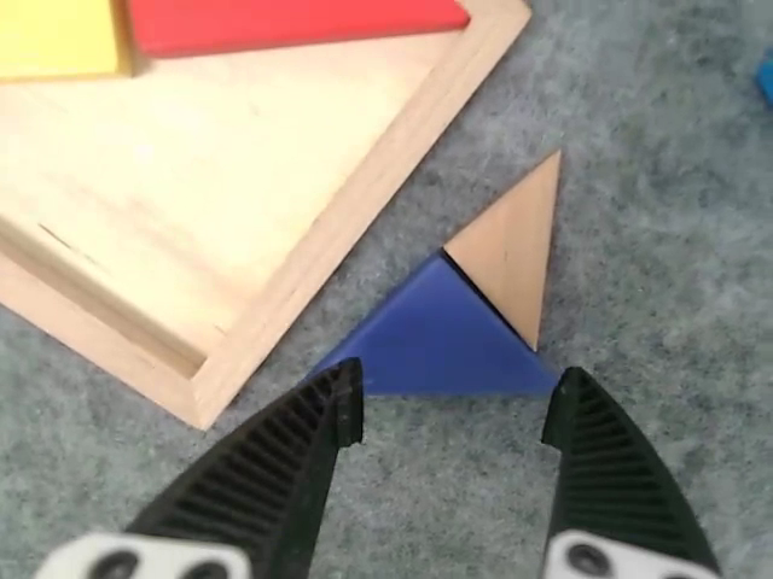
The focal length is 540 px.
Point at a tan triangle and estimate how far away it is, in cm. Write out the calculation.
Location: (500, 250)
Edge pixels: (453, 238), (549, 250)
Apparent span = √((549 - 453)² + (250 - 238)²) = 97 px
True span ≈ 2.3 cm
Depth = focal length × true span / apparent span = 540 × 2.3 / 97 = 12.8 cm
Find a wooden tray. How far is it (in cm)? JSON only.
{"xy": [184, 202], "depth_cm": 12.6}
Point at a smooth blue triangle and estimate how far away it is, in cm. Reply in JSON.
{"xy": [436, 338], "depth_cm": 13.0}
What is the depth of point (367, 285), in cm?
13.5
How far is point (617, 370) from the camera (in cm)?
14.5
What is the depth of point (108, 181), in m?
0.124
